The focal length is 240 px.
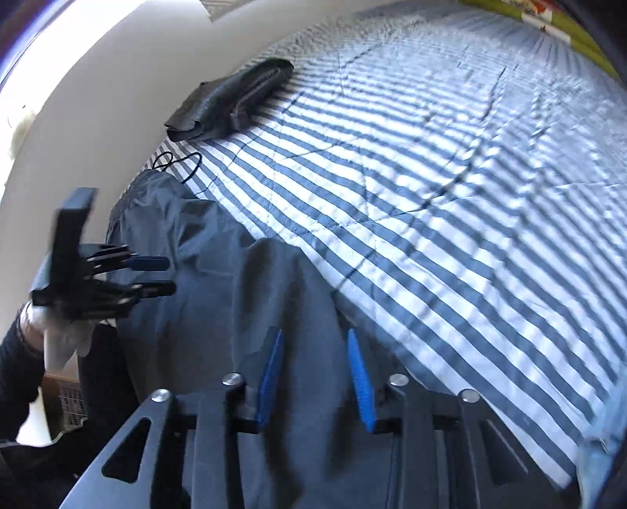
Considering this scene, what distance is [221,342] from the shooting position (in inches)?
7.62

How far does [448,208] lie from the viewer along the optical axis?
172 mm

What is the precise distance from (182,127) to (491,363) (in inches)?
20.43

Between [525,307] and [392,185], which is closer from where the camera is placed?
[525,307]

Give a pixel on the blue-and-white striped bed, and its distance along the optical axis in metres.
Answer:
(451, 204), 0.171 metres

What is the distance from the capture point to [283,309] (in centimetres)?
16.7

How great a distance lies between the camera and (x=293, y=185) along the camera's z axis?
23.7 centimetres

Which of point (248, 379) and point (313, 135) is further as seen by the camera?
point (313, 135)

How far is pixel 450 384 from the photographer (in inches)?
5.19

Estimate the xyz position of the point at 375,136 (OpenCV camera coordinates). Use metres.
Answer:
(0.062, -0.142, 0.223)

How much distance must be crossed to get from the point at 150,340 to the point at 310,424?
20.3cm

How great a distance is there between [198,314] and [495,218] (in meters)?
0.27

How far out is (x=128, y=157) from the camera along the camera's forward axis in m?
0.51

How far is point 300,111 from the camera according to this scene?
287 mm

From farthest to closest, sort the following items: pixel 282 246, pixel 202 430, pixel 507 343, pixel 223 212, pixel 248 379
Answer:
1. pixel 223 212
2. pixel 282 246
3. pixel 507 343
4. pixel 248 379
5. pixel 202 430

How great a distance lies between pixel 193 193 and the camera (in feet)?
1.01

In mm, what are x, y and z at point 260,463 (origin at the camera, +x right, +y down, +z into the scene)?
(-38, 130, 129)

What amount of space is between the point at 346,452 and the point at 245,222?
0.22 metres
